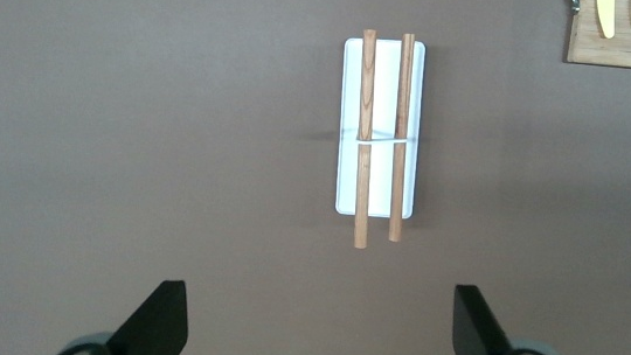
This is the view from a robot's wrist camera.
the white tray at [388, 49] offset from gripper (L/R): Right: 5.5 cm.
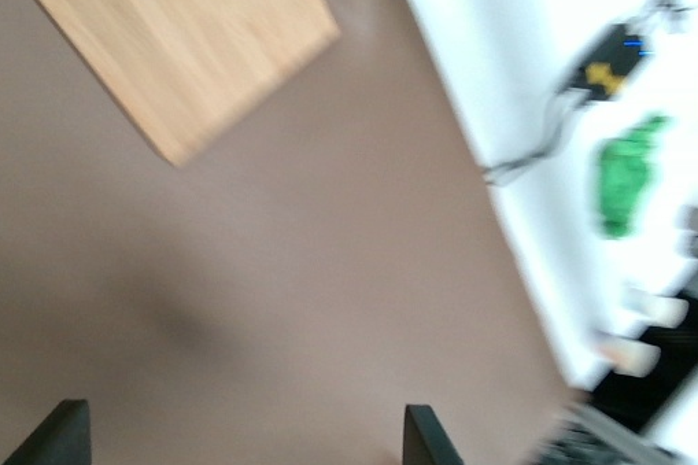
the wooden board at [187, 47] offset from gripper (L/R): Left: 8.2 cm.
